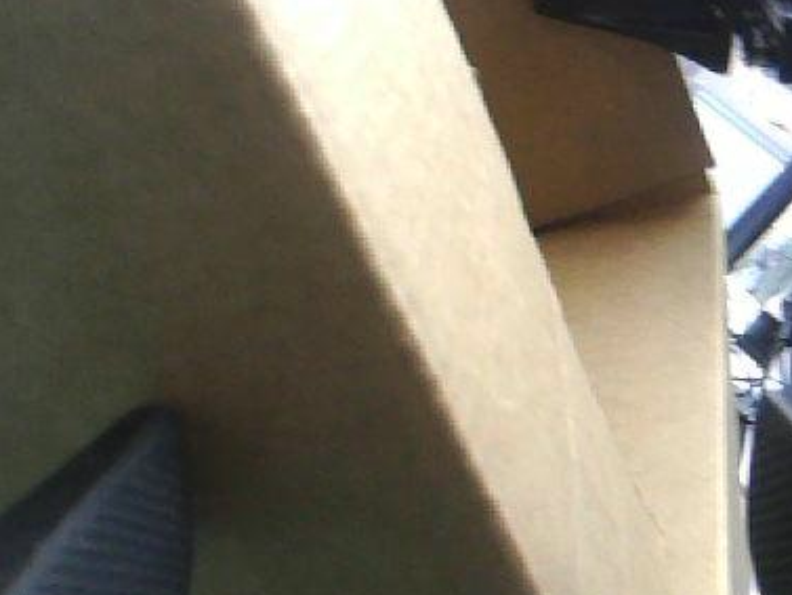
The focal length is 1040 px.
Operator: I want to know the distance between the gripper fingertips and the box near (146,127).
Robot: 53 millimeters
